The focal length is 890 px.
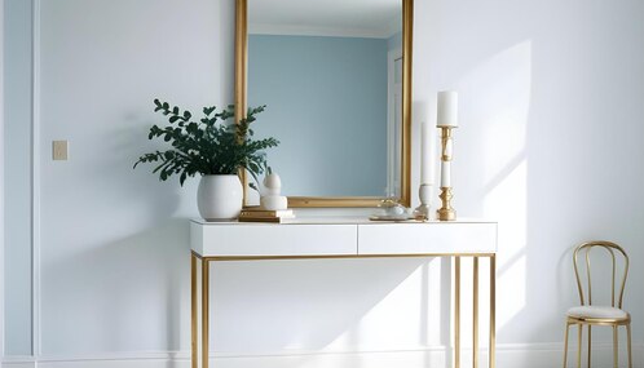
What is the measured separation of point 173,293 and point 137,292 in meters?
0.18

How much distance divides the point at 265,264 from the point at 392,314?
0.73m

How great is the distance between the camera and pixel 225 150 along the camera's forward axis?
4243 millimetres

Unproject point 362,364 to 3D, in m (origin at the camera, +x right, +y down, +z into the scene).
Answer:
(0.21, 0.94, 4.64)

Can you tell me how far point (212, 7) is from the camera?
178 inches

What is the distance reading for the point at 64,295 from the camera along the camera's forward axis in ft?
14.6

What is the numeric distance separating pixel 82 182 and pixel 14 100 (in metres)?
0.50

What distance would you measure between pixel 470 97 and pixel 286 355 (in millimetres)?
1667

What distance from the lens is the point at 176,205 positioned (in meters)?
4.52

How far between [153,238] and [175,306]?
363 millimetres

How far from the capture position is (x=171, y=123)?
4422 millimetres

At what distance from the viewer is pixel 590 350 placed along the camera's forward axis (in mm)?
4835

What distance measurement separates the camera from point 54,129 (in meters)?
4.42

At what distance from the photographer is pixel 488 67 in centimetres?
477

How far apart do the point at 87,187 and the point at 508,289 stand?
7.44 feet

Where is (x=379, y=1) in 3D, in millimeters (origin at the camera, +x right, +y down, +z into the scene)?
(300, -949, 4651)

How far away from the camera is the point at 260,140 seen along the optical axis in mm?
4547

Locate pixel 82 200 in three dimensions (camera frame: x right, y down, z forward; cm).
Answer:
(-118, 8, 445)
